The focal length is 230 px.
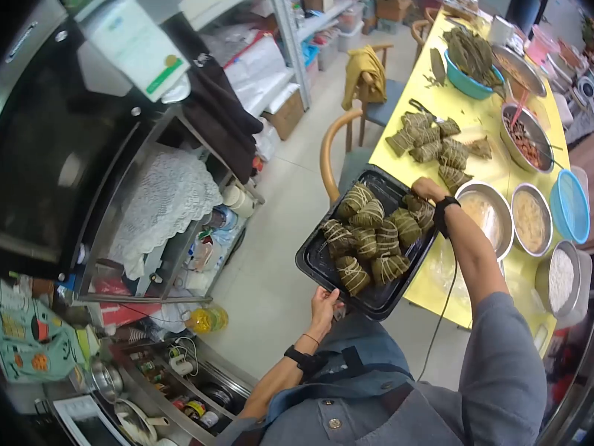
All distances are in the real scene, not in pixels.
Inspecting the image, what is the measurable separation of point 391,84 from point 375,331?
2.15 metres

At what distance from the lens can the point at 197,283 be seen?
1.34 metres

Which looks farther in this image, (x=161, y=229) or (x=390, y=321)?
(x=390, y=321)

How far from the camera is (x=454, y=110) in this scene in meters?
0.66

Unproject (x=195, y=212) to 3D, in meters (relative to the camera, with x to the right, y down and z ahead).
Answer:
(-0.472, -0.048, 0.988)

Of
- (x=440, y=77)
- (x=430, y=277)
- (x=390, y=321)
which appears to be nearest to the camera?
(x=430, y=277)

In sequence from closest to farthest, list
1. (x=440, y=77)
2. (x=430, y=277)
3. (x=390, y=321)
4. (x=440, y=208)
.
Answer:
(x=440, y=208)
(x=430, y=277)
(x=440, y=77)
(x=390, y=321)

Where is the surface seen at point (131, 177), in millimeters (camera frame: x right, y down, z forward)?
(-724, -197, 791)

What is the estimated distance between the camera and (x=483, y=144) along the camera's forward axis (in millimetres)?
544

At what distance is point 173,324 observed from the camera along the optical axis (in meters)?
1.10

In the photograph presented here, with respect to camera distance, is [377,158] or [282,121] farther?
[282,121]

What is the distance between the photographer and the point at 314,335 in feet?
1.44

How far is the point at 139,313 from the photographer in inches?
36.22

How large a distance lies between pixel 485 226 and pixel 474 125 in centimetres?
42.2

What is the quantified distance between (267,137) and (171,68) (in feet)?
3.40

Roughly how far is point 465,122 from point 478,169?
0.20 meters

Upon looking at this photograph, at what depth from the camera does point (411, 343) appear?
5.833ft

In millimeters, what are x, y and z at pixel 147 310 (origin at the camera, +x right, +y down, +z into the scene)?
(-799, 460, 956)

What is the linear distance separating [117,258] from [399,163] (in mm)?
1214

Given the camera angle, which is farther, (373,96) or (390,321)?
(390,321)

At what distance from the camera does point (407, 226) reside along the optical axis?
0.53 metres

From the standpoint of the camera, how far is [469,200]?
0.53 m

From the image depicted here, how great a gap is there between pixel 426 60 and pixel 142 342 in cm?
214.4
